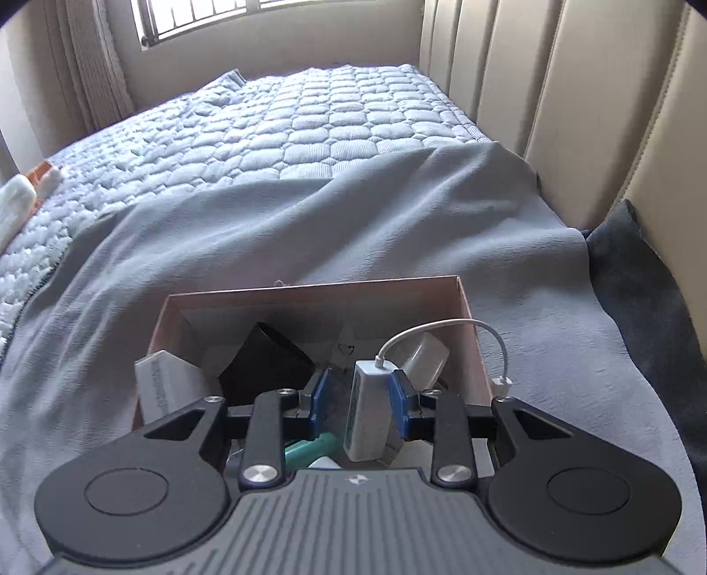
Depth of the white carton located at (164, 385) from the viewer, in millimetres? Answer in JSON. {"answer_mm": 148}
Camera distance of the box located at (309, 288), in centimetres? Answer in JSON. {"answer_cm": 19.7}
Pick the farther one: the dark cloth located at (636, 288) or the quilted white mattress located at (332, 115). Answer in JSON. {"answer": "quilted white mattress"}
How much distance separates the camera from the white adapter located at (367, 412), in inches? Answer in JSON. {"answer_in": 6.0}
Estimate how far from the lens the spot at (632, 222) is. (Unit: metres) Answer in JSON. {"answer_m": 0.198}
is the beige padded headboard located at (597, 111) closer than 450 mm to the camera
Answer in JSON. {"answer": true}
